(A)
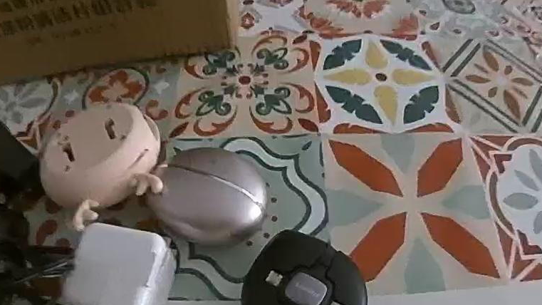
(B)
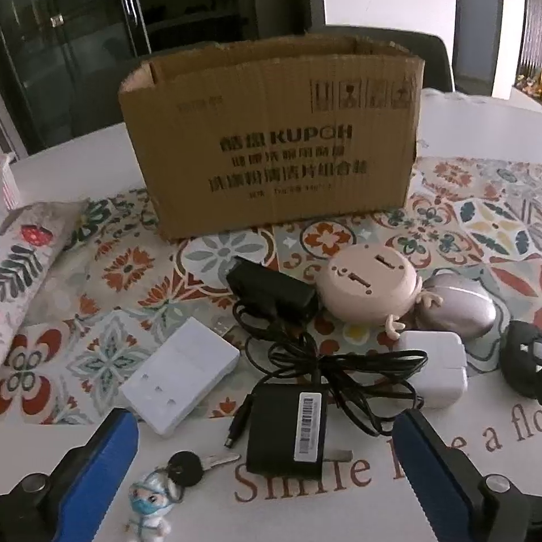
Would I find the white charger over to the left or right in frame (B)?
right
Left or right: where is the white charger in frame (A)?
left
